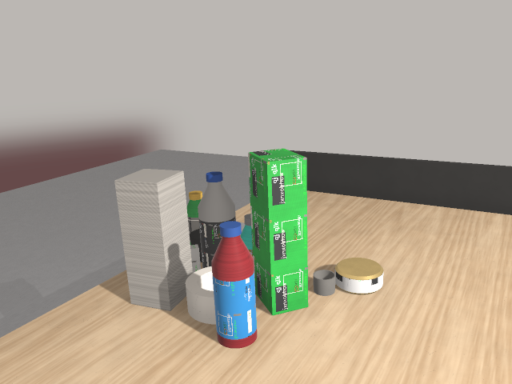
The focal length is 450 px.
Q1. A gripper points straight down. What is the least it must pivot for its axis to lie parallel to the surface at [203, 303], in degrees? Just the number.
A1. 0

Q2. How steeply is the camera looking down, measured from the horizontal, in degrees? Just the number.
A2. 16

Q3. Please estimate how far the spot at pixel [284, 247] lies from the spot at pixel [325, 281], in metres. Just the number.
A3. 0.122

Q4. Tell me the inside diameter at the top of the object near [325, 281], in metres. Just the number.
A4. 0.035

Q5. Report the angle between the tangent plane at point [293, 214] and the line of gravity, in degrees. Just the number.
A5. 0

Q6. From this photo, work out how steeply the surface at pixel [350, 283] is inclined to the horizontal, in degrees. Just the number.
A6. 90

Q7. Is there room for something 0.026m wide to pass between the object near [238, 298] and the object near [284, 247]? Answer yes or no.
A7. Yes.

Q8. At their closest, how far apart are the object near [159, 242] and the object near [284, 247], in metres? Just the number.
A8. 0.113

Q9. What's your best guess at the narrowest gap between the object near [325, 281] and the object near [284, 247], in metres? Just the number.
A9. 0.031

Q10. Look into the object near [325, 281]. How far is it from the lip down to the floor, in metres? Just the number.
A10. 0.027

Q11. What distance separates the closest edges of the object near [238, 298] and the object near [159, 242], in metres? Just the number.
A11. 0.108

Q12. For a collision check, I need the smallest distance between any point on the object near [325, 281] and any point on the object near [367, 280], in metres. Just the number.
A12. 0.006

